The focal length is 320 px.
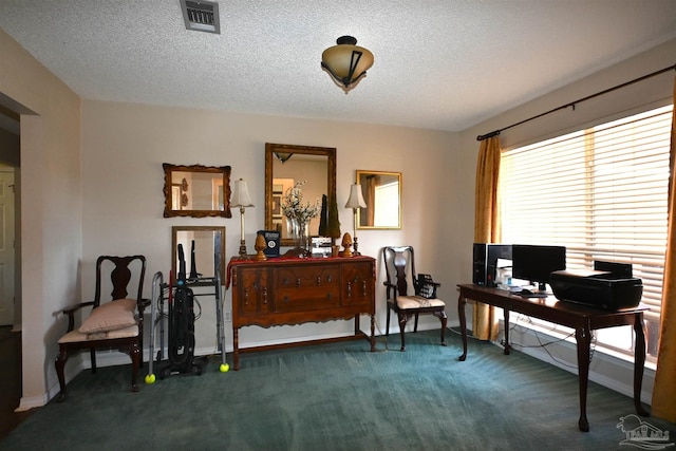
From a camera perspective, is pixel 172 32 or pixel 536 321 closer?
pixel 172 32

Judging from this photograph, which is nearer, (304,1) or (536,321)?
(304,1)

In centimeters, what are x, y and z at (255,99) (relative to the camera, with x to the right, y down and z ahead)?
(-82, -124, 319)

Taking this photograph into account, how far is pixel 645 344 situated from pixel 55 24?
4436 millimetres

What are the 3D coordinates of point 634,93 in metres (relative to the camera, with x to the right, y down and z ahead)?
(2.23, -0.99, 2.43)

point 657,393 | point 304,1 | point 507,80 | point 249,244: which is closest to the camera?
point 304,1

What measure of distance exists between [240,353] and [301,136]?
2446 millimetres

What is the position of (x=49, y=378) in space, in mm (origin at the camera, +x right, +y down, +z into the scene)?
(-2252, 1194, 2525)

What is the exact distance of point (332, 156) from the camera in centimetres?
376

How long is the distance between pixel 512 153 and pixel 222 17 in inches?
121

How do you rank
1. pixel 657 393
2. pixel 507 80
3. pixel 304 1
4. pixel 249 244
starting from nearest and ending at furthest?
pixel 304 1
pixel 657 393
pixel 507 80
pixel 249 244

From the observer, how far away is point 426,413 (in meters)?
2.27

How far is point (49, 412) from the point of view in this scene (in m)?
2.33

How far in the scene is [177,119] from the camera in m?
3.34

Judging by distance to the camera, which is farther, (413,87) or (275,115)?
(275,115)

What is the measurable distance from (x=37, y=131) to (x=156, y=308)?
1.77m

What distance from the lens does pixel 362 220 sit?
12.8ft

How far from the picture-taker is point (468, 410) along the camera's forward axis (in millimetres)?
2305

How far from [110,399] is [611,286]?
3.67 meters

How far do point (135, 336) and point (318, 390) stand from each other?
1.54 m

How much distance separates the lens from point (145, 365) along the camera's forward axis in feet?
10.1

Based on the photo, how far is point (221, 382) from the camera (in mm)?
2756

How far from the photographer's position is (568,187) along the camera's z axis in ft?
9.79
